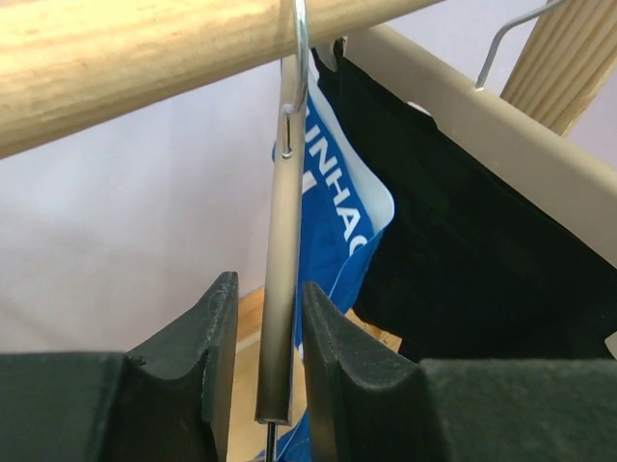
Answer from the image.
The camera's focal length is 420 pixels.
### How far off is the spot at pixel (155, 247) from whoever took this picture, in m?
About 0.495 metres

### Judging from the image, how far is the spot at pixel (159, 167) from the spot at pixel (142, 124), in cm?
About 5.5 centimetres

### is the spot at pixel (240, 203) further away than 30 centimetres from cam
Yes

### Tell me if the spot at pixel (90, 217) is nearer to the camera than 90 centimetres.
Yes

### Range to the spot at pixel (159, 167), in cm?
About 42.5 centimetres

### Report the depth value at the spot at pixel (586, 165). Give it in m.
About 0.168 metres

